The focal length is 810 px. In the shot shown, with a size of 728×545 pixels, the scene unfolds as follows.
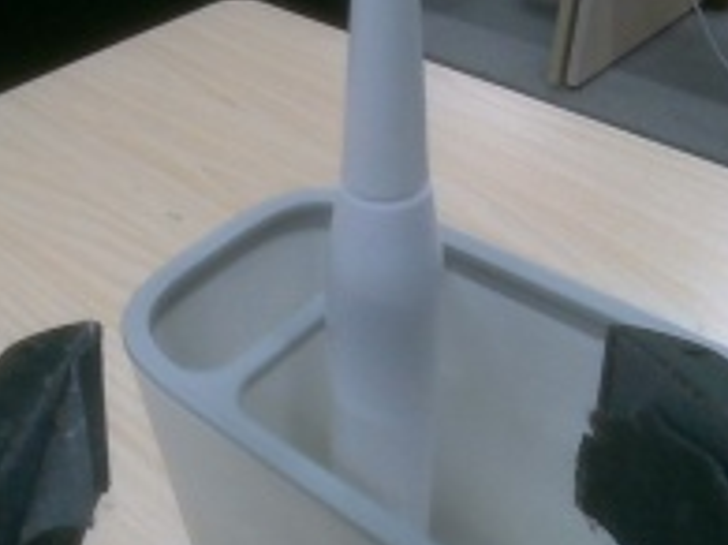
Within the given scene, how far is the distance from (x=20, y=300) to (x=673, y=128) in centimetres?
190.0

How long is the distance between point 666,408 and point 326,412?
0.108 metres

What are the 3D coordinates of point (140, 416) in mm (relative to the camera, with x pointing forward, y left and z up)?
(300, 86, -55)

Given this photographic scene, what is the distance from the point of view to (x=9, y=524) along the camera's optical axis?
0.065 m

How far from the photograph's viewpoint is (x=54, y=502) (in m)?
0.076

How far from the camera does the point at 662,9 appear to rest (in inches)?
88.62

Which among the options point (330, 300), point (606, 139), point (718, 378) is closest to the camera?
point (718, 378)

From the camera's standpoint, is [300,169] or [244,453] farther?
[300,169]

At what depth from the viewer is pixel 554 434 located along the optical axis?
0.206 meters

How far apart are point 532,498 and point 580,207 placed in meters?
0.218

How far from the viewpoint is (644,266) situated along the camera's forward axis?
1.232 ft

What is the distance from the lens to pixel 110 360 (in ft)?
1.060

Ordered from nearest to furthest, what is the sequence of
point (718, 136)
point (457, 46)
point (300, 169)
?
1. point (300, 169)
2. point (718, 136)
3. point (457, 46)

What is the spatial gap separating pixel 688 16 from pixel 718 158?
71.4 cm

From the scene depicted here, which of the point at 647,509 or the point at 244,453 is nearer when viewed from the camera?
the point at 647,509

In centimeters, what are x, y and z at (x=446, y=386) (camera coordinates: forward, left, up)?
(22.2, -2.1, -3.1)

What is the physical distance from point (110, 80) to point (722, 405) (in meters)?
0.491

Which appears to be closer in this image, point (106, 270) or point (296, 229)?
point (296, 229)

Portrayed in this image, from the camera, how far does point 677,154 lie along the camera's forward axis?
0.453m

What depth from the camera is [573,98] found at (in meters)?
2.113

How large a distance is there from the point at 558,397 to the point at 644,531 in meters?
0.110

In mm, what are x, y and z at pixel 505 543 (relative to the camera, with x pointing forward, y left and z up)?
(239, -41, -80)

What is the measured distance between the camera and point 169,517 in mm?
266
